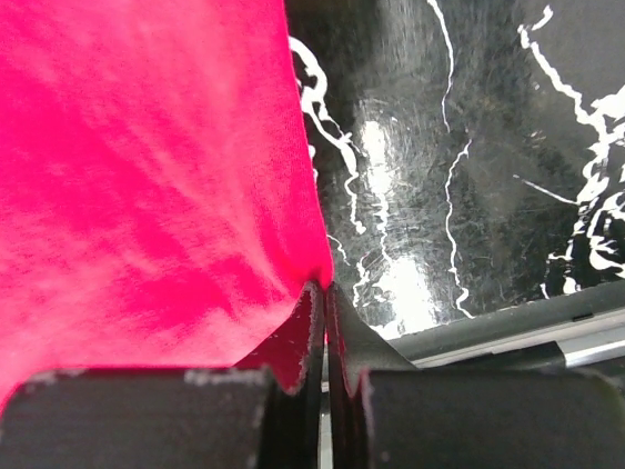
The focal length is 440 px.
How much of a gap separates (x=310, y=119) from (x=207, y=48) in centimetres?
3.9

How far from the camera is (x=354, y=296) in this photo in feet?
0.628

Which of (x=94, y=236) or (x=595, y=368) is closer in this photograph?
(x=94, y=236)

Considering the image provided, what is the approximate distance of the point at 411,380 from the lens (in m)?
0.033

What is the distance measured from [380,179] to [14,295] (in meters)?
0.157

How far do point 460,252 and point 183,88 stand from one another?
123 millimetres

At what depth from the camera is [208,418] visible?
0.106 ft

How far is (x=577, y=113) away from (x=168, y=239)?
0.520 ft

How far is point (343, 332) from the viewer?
0.321 ft

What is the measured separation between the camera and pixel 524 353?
0.738 ft

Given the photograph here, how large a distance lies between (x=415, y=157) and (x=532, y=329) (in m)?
0.134

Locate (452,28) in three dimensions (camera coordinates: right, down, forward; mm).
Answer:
(44, -64, 133)

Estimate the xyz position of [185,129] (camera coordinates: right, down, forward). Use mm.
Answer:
(-43, -36, 150)

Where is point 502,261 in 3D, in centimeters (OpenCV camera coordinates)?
(8.2, 1.2, 18.3)

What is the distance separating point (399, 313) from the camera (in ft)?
0.650

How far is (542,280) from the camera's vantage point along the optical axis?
189 mm

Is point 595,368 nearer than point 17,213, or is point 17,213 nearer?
point 17,213

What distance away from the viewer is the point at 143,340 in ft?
0.647

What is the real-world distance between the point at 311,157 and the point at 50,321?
135 millimetres

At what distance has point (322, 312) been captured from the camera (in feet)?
0.378

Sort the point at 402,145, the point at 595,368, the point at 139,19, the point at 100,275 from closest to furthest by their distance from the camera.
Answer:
the point at 139,19
the point at 402,145
the point at 100,275
the point at 595,368

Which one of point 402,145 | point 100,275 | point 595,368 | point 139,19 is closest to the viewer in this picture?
point 139,19

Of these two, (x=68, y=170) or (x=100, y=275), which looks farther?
(x=100, y=275)
